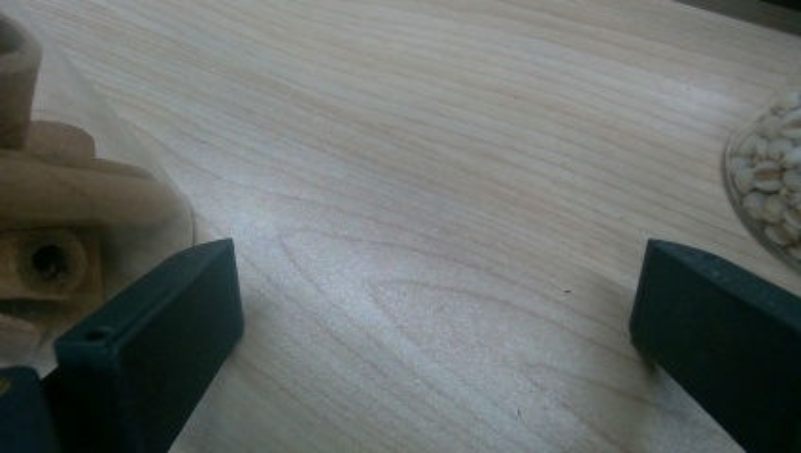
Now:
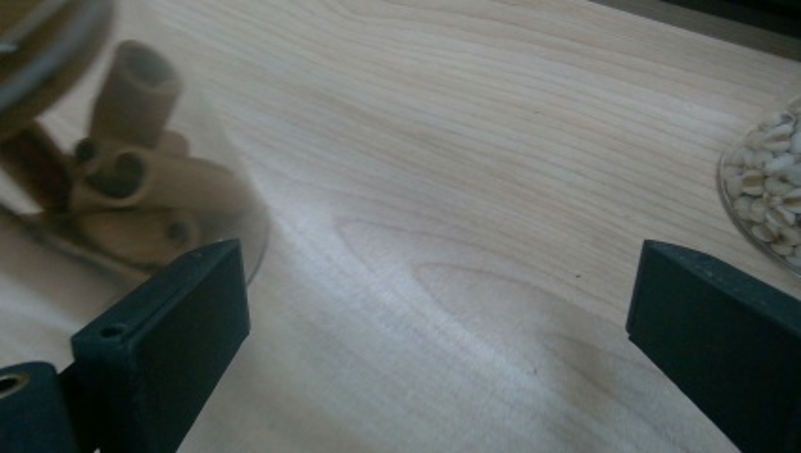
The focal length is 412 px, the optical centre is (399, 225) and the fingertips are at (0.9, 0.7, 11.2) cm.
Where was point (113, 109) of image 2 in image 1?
out of view
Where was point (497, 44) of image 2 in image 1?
[470, 20]
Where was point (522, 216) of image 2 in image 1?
[500, 220]
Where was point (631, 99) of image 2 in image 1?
[623, 81]
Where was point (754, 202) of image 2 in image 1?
[769, 199]
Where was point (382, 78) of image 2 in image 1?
[337, 59]
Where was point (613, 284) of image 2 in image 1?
[607, 299]
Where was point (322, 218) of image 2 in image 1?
[262, 227]
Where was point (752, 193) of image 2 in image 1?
[766, 188]
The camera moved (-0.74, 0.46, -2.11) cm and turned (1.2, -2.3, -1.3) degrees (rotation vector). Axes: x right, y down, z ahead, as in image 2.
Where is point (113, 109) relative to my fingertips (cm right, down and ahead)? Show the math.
Same point in image 1: out of view, so can't triangulate
Estimated depth ~ 8.0 cm
Right of the camera = (x - centre x) * depth / focal length = (113 - 399) * 8.0 / 412 = -5.6 cm
Down from the camera = (y - centre y) * depth / focal length = (109 - 225) * 8.0 / 412 = -2.3 cm
Offset = (right, down, depth) - fingertips = (-5.6, -2.3, 8.0) - (0.9, 0.7, 11.2) = (-6.5, -3.0, -3.2) cm
Between the fingers? no
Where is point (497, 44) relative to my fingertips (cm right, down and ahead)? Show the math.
Same point in image 1: (470, 20)
Lens distortion: small
Without the rotation = (470, 20) rotated by (-1.2, 2.3, 1.3) degrees = (491, 31)
Disparity in y = 31 - 44 = -13 px
Pixels from centre = 31 - 225 = -194 px
Depth = (focal length * move down - pixels from centre * move ahead) / disparity = (412 * 0.46 - (-194) * (-2.11)) / (-13) = (189.52 - 409.34) / (-13) = -219.82 / (-13) = 16.9 cm
Right of the camera = (x - centre x) * depth / focal length = (497 - 399) * 16.9 / 412 = 4.0 cm
Down from the camera = (y - centre y) * depth / focal length = (44 - 225) * 16.9 / 412 = -7.4 cm
Offset = (right, down, depth) - fingertips = (4.0, -7.4, 16.9) - (0.9, 0.7, 11.2) = (3.1, -8.1, 5.7) cm
Between the fingers? no
